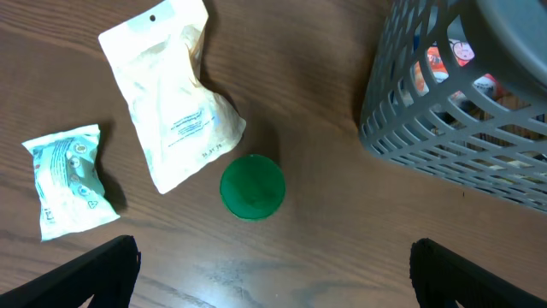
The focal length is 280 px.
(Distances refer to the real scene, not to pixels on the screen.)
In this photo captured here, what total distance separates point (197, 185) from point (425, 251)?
301mm

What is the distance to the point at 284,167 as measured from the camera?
36.5 centimetres

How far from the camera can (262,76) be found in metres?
0.39

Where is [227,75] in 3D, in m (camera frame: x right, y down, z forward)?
(-0.066, -0.109, 0.385)

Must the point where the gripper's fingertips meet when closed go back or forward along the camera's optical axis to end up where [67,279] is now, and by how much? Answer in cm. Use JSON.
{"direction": "back", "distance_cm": 3.0}

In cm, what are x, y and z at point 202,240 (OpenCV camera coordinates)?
(-8.9, 10.5, 33.7)

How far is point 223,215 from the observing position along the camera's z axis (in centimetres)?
34.6

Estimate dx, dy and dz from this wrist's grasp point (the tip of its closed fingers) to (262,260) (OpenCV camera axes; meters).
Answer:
(-0.014, 0.096, 0.243)

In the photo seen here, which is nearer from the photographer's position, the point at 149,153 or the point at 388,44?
the point at 388,44

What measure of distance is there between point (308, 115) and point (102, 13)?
12.86 inches

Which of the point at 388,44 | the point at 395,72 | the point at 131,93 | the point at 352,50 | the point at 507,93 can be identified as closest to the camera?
the point at 507,93

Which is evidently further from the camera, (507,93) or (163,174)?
(163,174)

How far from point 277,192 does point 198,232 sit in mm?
129

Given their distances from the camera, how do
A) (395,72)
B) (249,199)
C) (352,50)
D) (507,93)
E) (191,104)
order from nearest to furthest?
(507,93) < (395,72) < (249,199) < (191,104) < (352,50)

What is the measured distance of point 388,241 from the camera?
355mm

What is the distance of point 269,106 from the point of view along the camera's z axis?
0.38 meters

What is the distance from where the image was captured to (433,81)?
0.561 feet

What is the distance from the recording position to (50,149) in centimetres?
30.1

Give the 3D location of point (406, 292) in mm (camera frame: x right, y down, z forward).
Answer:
(164, 172, 344)

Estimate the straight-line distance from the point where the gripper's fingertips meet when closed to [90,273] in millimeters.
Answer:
53

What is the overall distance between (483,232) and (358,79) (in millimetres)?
268

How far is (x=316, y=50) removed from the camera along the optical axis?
1.327 feet

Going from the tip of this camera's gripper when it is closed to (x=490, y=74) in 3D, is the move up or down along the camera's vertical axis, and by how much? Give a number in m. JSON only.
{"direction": "up", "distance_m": 0.073}

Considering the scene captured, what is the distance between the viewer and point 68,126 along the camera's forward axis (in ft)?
1.15

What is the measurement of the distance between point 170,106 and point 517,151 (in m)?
0.33

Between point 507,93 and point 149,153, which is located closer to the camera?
point 507,93

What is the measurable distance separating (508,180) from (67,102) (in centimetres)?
50.9
